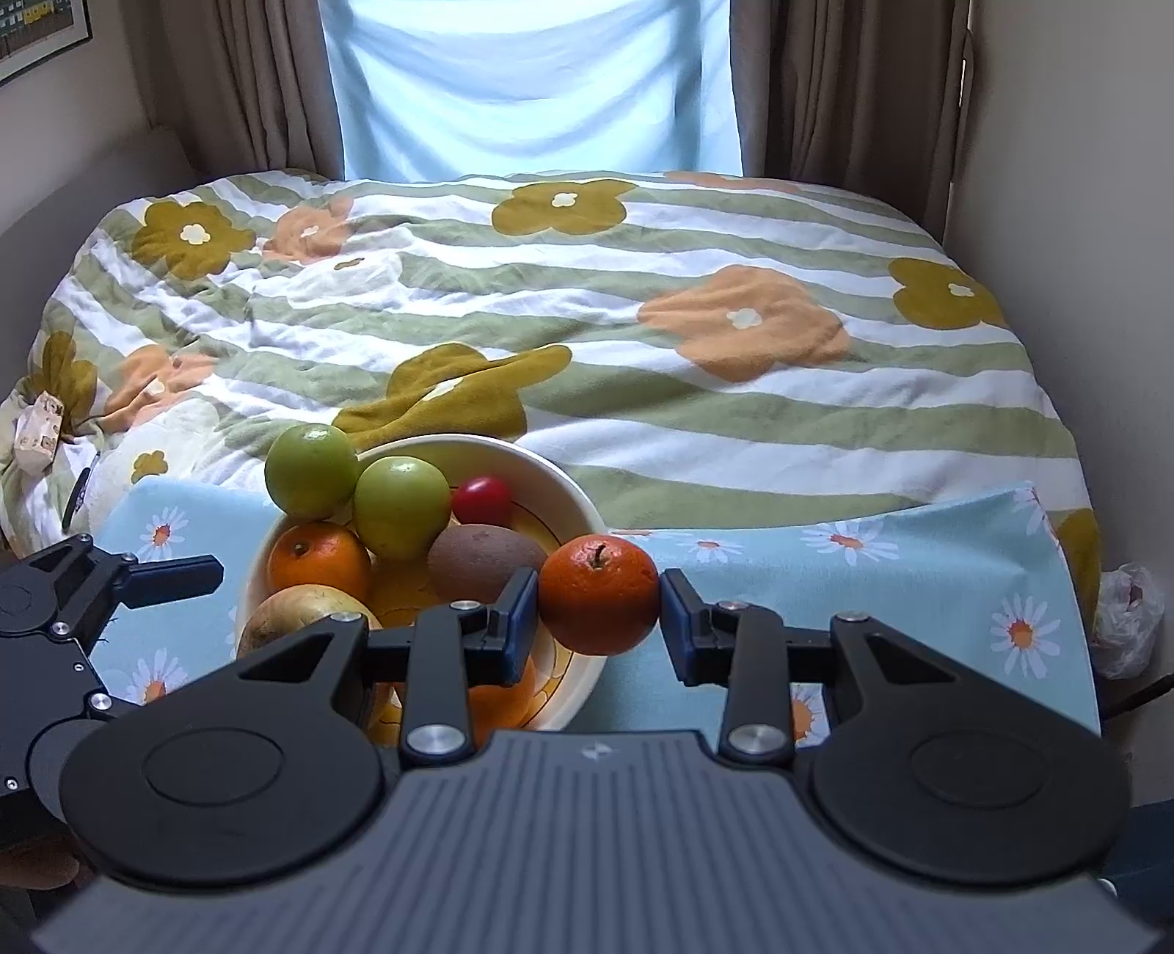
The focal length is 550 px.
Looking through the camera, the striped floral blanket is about 68.1 cm away.
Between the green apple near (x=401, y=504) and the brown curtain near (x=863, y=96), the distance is 133.5 cm.
